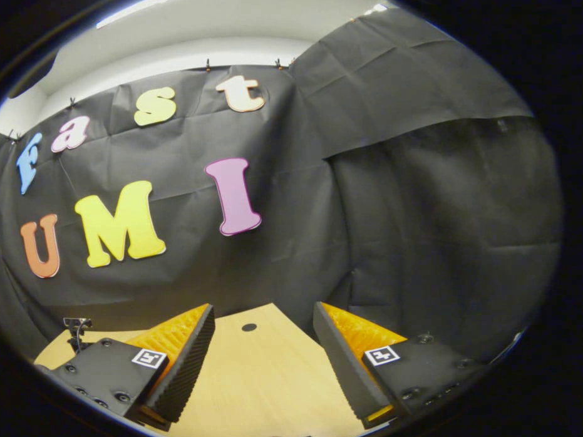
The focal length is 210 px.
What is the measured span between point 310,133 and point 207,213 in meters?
0.619

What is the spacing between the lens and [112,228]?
19.63 inches

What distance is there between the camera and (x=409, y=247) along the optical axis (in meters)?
0.691

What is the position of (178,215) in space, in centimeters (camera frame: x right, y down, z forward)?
(-38.9, -1.4, 61.3)

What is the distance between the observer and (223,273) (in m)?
0.683

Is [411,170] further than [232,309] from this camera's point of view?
No

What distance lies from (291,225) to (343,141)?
0.454 metres

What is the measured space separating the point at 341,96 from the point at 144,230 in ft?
3.266

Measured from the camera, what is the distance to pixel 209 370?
350mm

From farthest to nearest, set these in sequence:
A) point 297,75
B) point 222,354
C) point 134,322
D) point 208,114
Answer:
point 297,75 > point 208,114 > point 134,322 > point 222,354

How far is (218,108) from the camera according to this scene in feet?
2.440

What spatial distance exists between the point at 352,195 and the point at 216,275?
0.655 m

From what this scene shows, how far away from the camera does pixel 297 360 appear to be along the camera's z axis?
389mm

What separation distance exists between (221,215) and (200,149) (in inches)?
12.57

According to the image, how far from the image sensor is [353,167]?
0.794m

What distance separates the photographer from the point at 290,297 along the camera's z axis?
0.793 m

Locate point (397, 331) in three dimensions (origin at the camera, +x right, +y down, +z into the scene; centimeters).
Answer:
(54.3, 60.0, 72.7)

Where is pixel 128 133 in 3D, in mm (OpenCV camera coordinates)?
(-664, -427, 560)

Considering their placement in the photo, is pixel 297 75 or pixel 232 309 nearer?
pixel 232 309

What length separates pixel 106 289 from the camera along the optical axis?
0.461m

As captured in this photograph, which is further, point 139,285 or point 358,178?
point 358,178

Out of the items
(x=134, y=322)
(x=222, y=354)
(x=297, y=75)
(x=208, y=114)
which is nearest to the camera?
(x=222, y=354)

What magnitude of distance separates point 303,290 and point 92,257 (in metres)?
0.877
